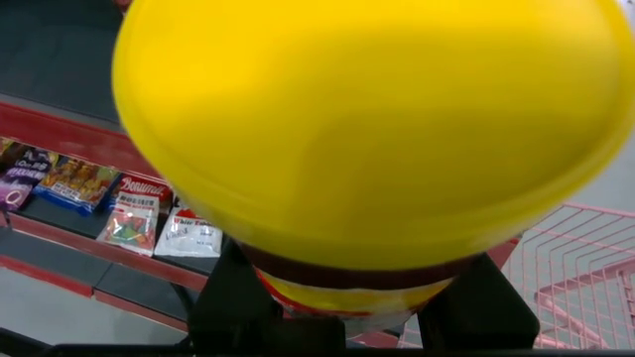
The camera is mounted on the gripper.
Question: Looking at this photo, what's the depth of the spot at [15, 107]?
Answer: 31.2 cm.

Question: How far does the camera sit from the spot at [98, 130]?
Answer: 29.4 cm.

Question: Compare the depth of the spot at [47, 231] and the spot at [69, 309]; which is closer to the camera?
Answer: The spot at [47, 231].

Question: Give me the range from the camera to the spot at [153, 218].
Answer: 66.8 cm.

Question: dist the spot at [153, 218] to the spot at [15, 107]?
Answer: 38.9 cm.

